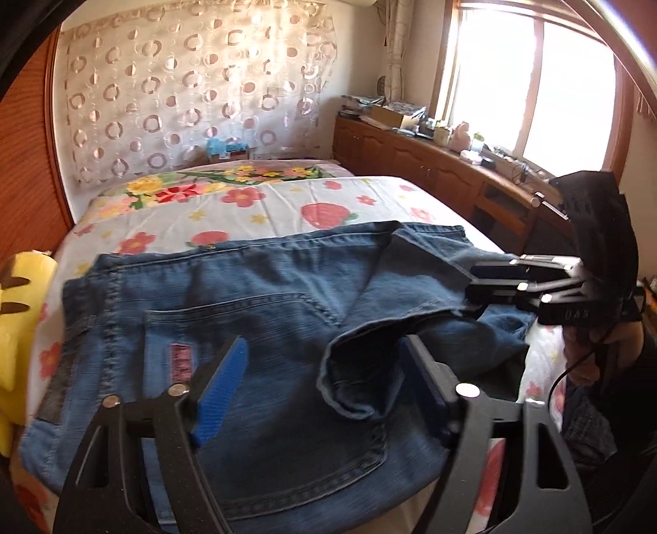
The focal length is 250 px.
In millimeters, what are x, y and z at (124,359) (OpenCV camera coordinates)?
(-142, 59, 136)

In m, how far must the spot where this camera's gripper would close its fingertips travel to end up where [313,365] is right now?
0.035

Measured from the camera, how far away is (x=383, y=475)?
0.110m

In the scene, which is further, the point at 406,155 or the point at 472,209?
the point at 406,155

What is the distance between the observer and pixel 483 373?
148 mm

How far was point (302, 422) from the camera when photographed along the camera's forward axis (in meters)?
0.134

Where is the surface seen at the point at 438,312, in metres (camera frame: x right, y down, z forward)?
(0.084, 0.025, 0.168)

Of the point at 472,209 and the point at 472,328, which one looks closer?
the point at 472,328

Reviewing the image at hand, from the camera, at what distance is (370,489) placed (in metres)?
0.103

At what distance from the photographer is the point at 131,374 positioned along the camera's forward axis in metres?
0.129

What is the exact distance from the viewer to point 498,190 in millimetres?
1074

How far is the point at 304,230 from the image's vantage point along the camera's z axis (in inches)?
12.23

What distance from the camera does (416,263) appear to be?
24.8 centimetres

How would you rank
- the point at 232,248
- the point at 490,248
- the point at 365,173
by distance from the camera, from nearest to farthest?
the point at 232,248
the point at 490,248
the point at 365,173

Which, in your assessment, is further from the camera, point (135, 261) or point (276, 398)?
point (135, 261)

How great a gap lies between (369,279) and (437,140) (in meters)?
1.789

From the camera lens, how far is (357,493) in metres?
0.102

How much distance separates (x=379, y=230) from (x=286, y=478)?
26.7 cm

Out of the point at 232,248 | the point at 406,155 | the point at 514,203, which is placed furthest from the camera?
the point at 406,155

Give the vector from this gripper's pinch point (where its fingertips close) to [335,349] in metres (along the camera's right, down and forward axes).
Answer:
(0.009, 0.011, 0.029)

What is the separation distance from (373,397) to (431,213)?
14.29 inches

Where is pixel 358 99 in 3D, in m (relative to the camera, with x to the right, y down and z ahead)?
(0.298, -1.457, 1.700)

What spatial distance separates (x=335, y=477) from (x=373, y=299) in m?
0.140

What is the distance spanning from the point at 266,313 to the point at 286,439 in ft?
0.302

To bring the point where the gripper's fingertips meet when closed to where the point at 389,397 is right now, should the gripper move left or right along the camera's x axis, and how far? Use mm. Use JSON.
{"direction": "right", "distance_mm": 43}

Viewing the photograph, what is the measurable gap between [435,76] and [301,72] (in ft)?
3.495

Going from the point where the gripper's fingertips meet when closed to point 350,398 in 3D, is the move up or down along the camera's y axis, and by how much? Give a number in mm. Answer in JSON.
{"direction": "down", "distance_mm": 39}
